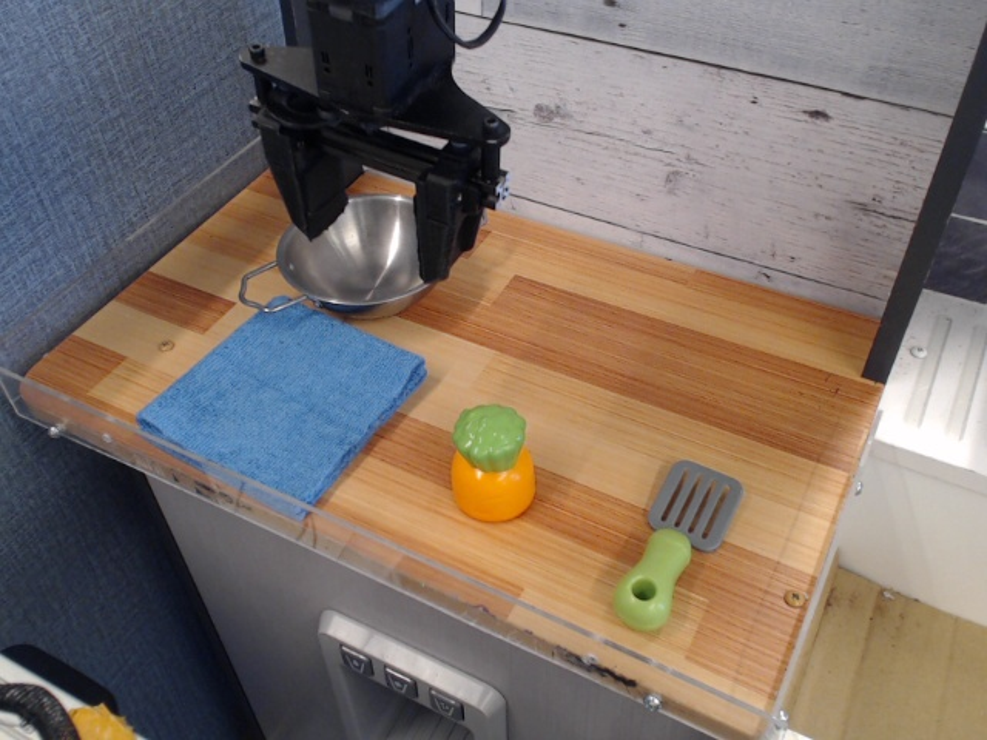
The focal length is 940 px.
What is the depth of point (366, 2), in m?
0.27
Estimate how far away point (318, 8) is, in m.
0.28
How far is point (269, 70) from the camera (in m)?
0.32
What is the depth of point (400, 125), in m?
0.30
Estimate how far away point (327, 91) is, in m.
0.31
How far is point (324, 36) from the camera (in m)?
0.29
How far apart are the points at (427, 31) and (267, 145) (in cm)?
7.3
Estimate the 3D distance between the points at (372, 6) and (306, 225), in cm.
10.4
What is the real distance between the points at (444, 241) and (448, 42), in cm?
6.7
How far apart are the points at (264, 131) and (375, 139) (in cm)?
4.0
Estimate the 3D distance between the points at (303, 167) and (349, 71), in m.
0.05
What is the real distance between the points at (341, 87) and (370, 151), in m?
0.03
